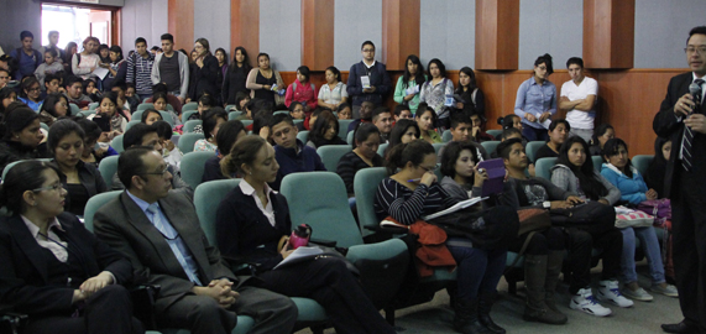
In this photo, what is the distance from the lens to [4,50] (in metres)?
12.9

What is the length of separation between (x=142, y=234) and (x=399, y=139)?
2.50 metres

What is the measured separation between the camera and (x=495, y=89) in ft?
27.9

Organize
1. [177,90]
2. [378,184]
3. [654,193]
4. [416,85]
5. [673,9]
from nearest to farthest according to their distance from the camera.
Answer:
[378,184]
[654,193]
[673,9]
[416,85]
[177,90]

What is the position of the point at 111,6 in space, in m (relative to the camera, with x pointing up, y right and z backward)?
(3.18, -4.79, -14.13)

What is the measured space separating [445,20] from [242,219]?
6.79m

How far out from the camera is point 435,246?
343 centimetres

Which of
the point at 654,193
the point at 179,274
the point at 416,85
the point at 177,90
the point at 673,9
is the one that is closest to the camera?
the point at 179,274

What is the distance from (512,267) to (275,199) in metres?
1.50

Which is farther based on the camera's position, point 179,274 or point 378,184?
point 378,184

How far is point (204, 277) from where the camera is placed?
267 cm

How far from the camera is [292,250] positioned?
2.94m

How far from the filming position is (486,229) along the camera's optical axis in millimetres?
3450

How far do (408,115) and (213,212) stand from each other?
3.90m

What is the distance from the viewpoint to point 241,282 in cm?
276

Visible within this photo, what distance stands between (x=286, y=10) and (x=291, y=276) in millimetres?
9024

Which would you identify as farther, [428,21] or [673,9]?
[428,21]

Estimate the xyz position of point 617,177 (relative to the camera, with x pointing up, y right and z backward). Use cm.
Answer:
(-7, 189, -494)

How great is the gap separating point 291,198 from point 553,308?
162cm

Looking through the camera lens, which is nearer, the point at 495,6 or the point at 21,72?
the point at 495,6

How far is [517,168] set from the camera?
437 cm

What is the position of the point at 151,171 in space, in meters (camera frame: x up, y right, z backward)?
(-0.02, -0.75, -2.65)

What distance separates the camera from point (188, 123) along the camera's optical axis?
6533mm
